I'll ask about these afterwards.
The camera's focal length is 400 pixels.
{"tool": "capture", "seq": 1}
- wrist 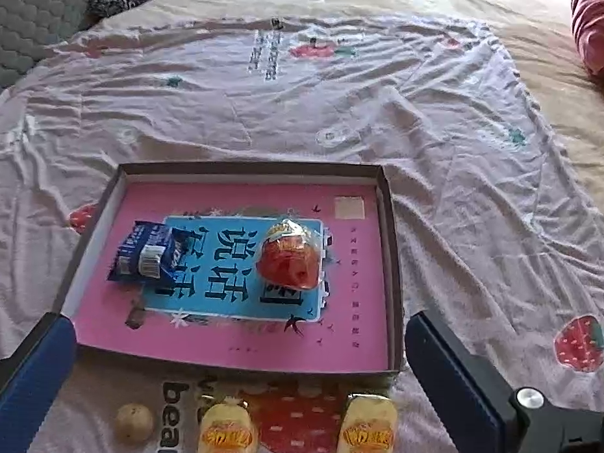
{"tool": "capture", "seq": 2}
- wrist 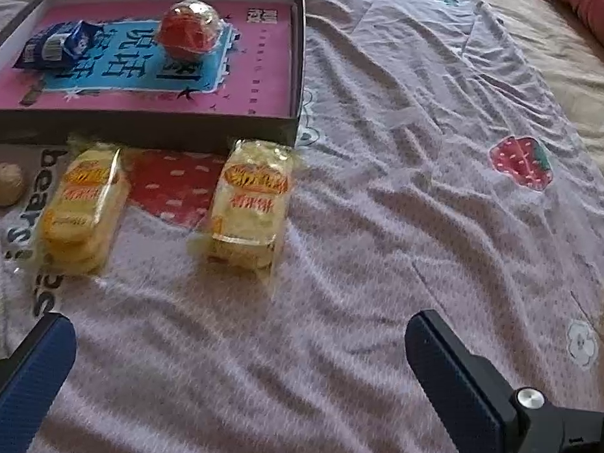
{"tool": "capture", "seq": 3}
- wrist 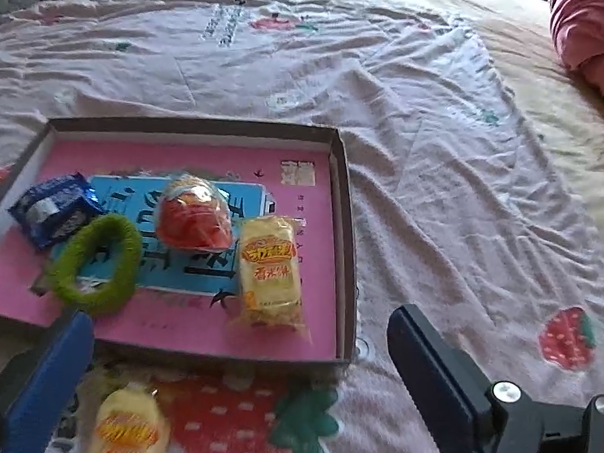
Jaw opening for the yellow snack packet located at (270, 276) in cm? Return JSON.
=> {"estimate_cm": 4.0}
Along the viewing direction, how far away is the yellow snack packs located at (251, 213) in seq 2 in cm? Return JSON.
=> {"estimate_cm": 20.9}
